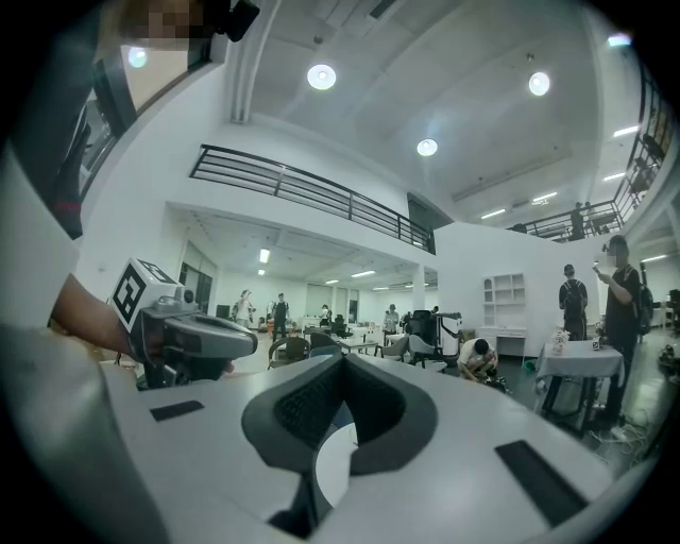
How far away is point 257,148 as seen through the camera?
2.99m

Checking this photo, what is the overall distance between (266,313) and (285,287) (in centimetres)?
143.4

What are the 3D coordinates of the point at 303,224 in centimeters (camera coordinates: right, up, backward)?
(-76.7, 93.3, -303.3)

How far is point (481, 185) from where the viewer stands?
555.8 centimetres

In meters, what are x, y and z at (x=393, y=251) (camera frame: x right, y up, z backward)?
(1.324, 0.545, -4.039)

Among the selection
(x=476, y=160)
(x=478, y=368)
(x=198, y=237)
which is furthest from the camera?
(x=476, y=160)

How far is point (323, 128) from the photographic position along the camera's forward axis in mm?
3689

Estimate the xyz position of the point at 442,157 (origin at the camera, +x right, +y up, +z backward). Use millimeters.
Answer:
(3840, 4406, -4821)

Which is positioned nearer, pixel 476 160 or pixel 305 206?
pixel 305 206

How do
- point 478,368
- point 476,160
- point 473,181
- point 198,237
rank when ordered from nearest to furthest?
point 478,368
point 198,237
point 476,160
point 473,181

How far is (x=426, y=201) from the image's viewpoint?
6065 millimetres

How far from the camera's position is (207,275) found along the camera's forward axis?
5.25 m

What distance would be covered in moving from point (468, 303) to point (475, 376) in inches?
91.31

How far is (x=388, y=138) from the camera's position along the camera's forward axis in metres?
4.17

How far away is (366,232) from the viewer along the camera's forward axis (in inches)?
144.76

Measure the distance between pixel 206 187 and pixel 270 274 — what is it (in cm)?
484.2

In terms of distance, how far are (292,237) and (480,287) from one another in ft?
17.32

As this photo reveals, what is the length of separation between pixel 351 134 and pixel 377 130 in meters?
0.83

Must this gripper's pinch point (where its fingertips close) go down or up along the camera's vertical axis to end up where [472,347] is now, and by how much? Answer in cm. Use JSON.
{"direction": "down", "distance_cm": 129.0}

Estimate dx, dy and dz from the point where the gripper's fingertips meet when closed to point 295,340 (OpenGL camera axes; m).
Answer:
(-0.744, -1.048, -2.320)

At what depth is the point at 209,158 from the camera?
2.42m

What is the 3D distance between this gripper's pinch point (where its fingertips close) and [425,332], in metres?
3.58

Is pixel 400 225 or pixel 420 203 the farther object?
pixel 420 203

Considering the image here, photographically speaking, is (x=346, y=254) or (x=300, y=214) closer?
(x=300, y=214)

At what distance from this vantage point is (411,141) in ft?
13.83

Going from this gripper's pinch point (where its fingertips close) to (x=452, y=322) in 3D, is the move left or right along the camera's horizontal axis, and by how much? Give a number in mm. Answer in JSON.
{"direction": "right", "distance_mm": 2616}

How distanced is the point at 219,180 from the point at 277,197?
1.36 m
